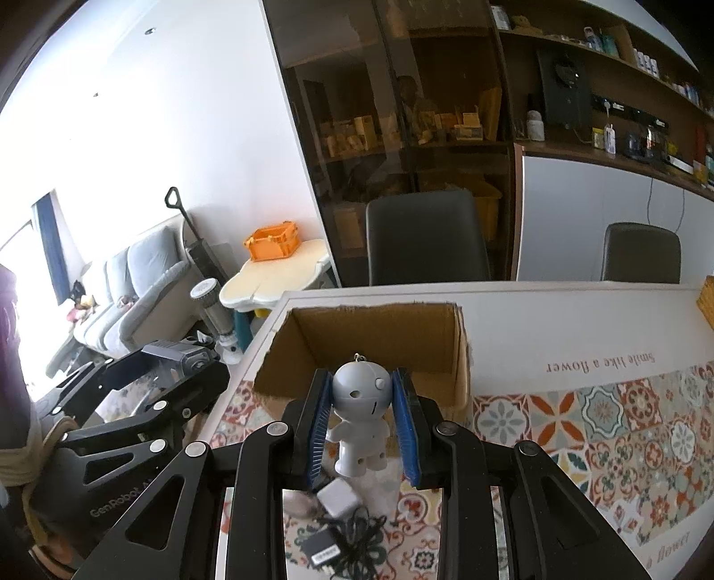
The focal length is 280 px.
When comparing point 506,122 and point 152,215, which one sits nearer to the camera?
point 506,122

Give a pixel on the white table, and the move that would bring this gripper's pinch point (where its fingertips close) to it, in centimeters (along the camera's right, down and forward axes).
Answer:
(558,321), offset (38.3, -0.8, 30.7)

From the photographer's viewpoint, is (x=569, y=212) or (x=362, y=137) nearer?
(x=569, y=212)

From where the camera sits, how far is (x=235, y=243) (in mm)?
1761

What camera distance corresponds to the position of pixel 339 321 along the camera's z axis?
14.56 inches

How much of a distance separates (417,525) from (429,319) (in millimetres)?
262

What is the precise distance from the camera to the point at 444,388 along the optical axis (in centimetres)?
38.6

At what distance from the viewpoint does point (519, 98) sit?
0.82 meters

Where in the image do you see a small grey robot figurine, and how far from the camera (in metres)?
(359,420), 0.105 metres

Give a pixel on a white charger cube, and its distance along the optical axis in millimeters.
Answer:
[338, 498], 273 millimeters

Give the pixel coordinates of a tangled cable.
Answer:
(353,536)

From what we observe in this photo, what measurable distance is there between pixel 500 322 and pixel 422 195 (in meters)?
0.51

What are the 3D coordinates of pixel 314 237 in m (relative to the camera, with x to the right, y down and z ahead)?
(-0.284, -0.425, 1.614)

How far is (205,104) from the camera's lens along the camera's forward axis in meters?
1.14

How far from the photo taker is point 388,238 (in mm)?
860

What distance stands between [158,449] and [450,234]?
0.88 metres

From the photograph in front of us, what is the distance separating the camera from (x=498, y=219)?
1072 millimetres

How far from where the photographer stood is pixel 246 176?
1.44 m

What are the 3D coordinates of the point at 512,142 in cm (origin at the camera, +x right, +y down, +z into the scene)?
(55.6, -60.8, 76.6)

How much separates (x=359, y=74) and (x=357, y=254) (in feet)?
2.73

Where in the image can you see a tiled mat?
(625, 424)

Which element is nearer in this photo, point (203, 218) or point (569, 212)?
point (569, 212)
